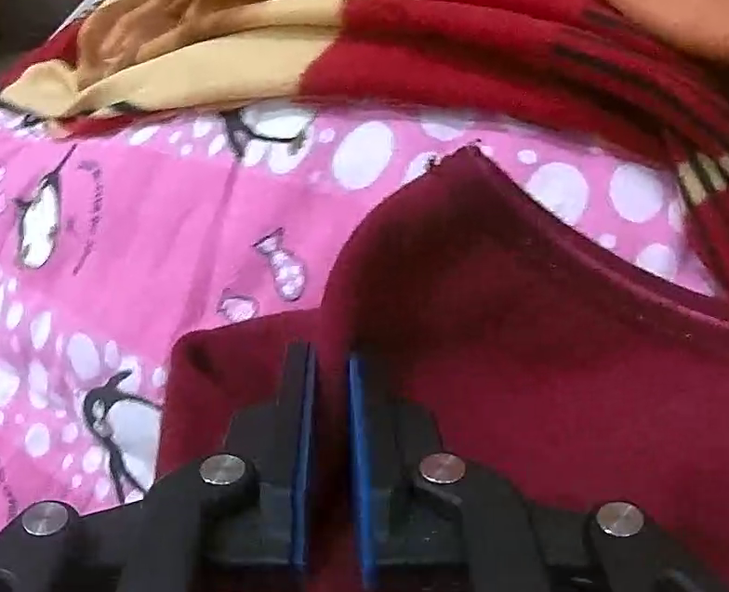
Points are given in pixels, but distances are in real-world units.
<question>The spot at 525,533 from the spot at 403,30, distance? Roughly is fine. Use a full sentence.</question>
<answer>Measured in 3D, the distance from the spot at 525,533 to the spot at 403,30 is 15 centimeters.</answer>
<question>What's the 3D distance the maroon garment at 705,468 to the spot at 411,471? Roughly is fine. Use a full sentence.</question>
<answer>The spot at 411,471 lies at a distance from the maroon garment at 705,468 of about 6 centimeters.</answer>
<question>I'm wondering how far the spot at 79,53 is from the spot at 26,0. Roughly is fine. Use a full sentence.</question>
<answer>A string stretched from the spot at 26,0 to the spot at 79,53 would measure 175 centimeters.</answer>
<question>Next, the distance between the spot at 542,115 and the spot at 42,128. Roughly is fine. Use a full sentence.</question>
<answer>The distance from the spot at 542,115 to the spot at 42,128 is 27 centimeters.</answer>
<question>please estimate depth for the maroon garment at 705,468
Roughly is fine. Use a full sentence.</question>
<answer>The camera is separated from the maroon garment at 705,468 by 10 centimeters.</answer>
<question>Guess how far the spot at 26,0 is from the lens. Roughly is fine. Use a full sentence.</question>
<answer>The spot at 26,0 has a depth from the camera of 150 centimeters.</answer>
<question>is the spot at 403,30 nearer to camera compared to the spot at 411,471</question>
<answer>No.</answer>
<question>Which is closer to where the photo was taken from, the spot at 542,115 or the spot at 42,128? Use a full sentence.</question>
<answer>Between the spot at 542,115 and the spot at 42,128, the one closer to the camera is the spot at 542,115.</answer>
